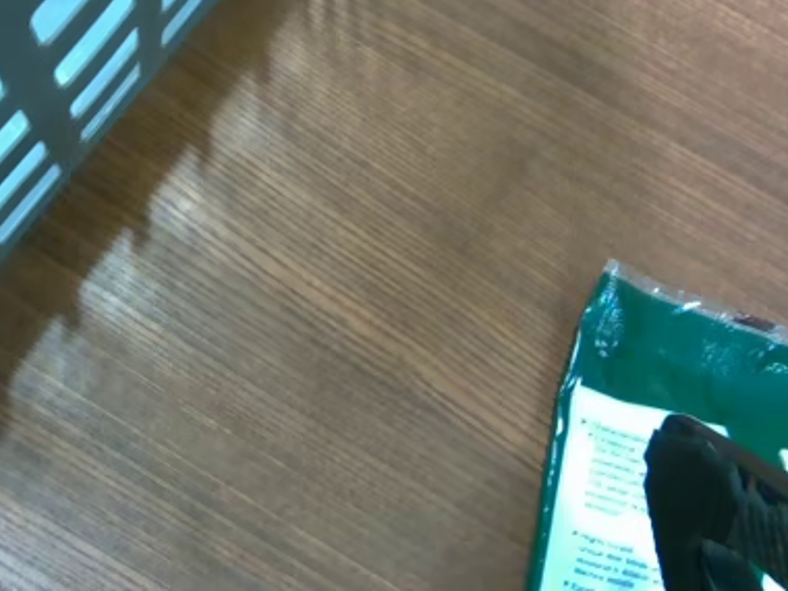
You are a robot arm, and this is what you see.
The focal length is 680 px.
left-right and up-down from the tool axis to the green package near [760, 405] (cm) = 16.2 to the right, 9.1 down
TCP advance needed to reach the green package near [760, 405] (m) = 0.113
